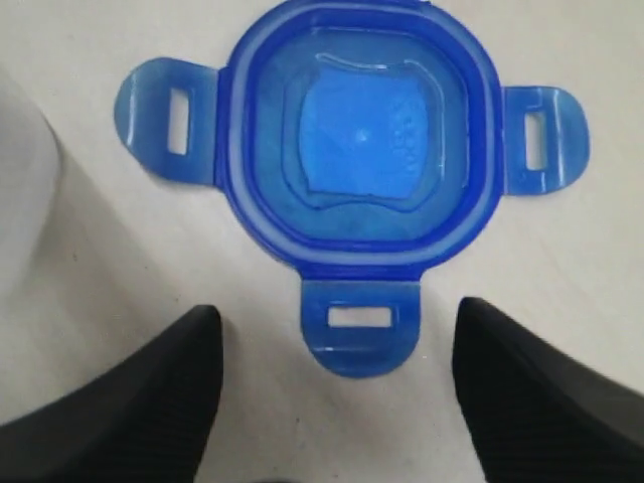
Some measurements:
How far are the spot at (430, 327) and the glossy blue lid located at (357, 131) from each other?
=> roughly 6.2 cm
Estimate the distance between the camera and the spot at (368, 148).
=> Close to 15.1 cm.
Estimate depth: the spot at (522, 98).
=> Depth: 15.8 cm.
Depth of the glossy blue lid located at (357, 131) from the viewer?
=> Roughly 15.1 cm from the viewpoint.
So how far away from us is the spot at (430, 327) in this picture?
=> That's 14.5 cm.
